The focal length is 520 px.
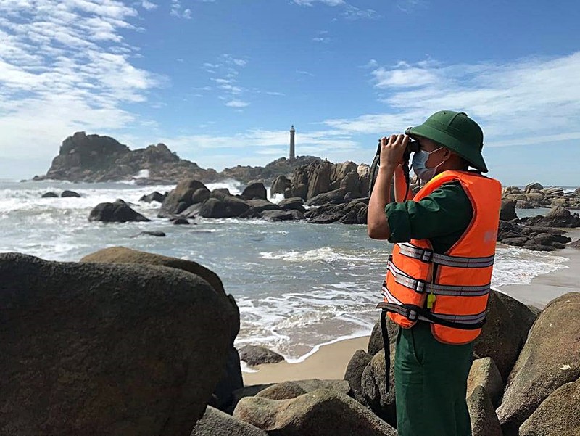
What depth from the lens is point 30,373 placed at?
8.43ft

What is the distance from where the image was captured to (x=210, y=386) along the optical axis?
9.83 ft

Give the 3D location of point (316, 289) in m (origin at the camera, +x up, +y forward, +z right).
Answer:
(-1.55, 11.16, 0.57)

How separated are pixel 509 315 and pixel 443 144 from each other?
3257 millimetres

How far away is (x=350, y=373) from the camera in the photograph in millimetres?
4918

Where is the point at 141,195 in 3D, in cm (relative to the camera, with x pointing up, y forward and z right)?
(211, 4828, -1389)

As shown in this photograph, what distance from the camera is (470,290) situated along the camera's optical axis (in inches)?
91.0

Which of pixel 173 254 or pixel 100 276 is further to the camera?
pixel 173 254

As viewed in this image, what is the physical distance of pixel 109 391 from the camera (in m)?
2.69

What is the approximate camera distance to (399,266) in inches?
95.7

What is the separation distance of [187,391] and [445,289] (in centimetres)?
156

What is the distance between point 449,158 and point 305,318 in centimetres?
671

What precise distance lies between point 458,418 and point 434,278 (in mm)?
740

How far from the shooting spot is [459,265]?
2.26m

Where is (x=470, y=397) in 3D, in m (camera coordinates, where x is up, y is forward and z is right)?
(-1.20, 3.45, 1.21)

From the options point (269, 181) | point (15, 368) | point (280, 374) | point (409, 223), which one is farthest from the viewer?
point (269, 181)

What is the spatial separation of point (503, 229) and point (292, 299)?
17.6 m

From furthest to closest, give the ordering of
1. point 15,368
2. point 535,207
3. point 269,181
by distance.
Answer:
point 269,181 > point 535,207 > point 15,368

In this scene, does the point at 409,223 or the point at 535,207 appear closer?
the point at 409,223

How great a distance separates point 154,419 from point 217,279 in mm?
2937

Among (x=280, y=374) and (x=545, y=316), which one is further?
(x=280, y=374)

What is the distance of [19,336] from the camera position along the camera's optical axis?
2.58 meters

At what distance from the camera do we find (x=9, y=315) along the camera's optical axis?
101 inches
